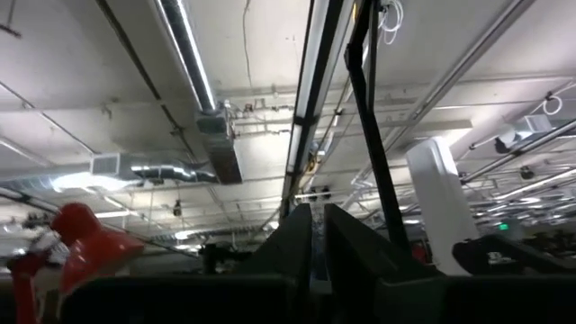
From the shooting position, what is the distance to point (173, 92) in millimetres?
3010

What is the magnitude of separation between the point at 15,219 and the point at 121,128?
9.276 ft

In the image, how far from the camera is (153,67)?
264.8 cm

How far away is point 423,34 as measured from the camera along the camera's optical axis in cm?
228.6

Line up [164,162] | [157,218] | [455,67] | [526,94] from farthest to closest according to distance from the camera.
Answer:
[157,218] > [164,162] > [526,94] > [455,67]

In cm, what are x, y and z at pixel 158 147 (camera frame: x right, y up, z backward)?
(-176.5, 24.1, -389.3)

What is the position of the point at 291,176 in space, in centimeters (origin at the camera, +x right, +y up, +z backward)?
(0.6, -14.0, -349.5)

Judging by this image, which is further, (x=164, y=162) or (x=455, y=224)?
(x=164, y=162)

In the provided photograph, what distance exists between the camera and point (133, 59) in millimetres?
2533

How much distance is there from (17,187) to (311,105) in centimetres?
377.9

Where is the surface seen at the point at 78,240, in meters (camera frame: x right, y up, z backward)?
(-0.324, -0.115, -0.441)

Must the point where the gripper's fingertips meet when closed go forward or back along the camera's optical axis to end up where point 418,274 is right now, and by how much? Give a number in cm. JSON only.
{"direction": "back", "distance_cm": 5.3}

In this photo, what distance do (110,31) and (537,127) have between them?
4295 millimetres

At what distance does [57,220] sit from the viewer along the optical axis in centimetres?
44.8

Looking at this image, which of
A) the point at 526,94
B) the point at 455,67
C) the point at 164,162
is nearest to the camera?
the point at 455,67

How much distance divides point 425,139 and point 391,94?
35.87 inches

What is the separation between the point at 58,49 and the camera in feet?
7.797

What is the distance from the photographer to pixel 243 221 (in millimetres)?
5977

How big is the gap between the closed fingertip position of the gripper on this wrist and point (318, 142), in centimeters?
359.9

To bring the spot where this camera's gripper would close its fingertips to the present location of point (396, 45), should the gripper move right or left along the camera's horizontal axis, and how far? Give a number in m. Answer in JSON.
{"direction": "right", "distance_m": 0.853}

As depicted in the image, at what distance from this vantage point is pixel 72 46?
2.362 meters

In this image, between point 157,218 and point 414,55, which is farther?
point 157,218

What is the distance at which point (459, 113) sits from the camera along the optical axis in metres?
3.073

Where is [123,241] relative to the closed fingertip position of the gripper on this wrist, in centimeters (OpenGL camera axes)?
(-27.9, -10.4, -35.7)

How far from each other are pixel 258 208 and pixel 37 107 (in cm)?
367.3

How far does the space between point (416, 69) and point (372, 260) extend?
2940 millimetres

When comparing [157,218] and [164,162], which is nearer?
[164,162]
